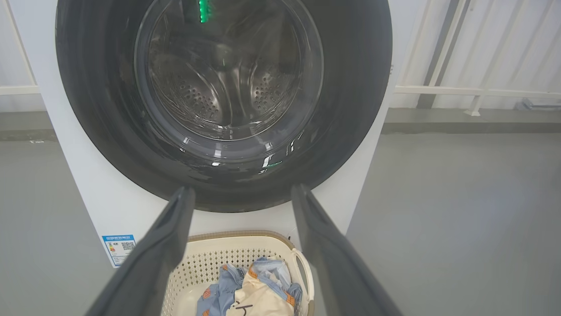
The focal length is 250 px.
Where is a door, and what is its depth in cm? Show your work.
Location: (354, 100)
Opposite edges: (66, 93), (383, 93)
Size in pixels = 383 - 66 = 317 px
Real size ≈ 45.9 cm
Depth = focal length · real size / size in pixels = 250 · 45.9 / 317 = 36.2 cm
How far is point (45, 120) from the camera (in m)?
1.136
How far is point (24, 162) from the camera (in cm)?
98.0
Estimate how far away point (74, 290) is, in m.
0.532
